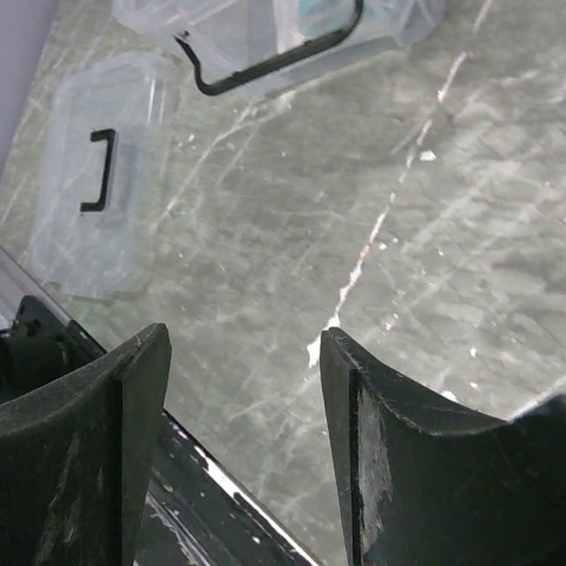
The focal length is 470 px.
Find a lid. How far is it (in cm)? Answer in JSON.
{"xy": [107, 144], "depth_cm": 43.1}
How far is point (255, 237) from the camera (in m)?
0.347
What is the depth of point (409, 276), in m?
0.278
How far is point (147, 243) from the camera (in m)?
0.414
